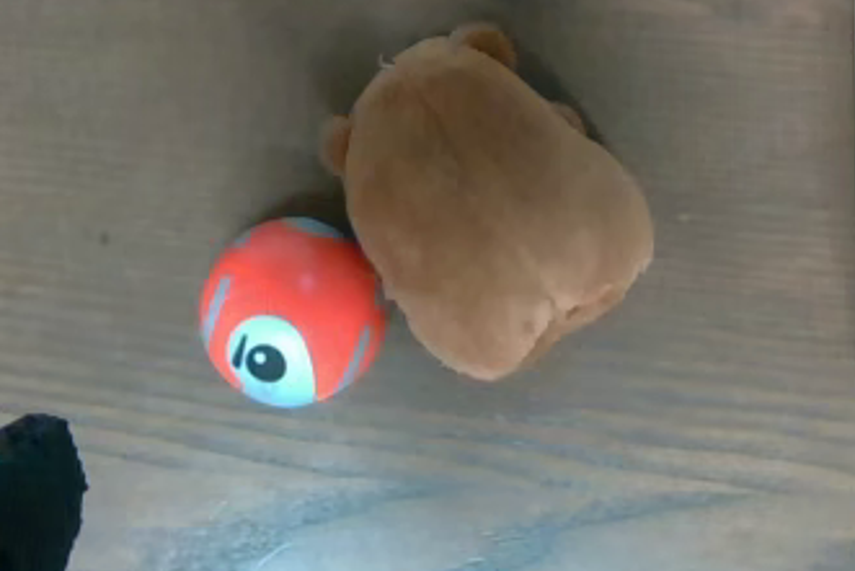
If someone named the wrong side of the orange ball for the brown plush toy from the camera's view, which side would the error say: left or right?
left
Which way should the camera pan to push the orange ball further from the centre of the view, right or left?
right
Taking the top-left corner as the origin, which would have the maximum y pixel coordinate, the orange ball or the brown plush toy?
the orange ball
